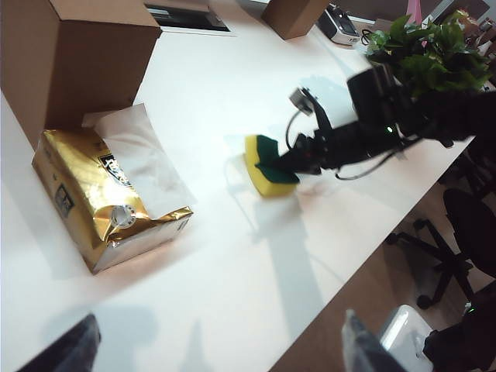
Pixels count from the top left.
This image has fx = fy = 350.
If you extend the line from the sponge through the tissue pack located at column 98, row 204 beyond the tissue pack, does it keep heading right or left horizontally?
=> left
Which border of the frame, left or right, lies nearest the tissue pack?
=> left
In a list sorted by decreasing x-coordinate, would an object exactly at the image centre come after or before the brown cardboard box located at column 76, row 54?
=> before
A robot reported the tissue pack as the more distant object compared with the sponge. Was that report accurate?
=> no
